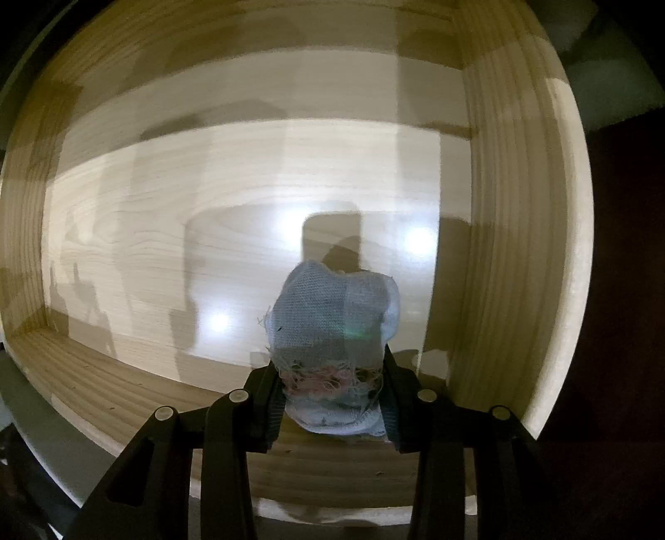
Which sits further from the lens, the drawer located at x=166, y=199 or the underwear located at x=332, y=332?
the drawer
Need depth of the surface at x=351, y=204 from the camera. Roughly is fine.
11 centimeters
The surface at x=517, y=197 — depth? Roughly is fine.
8 centimeters
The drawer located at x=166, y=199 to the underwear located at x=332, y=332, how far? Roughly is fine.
11 centimeters
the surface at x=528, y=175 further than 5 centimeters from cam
yes
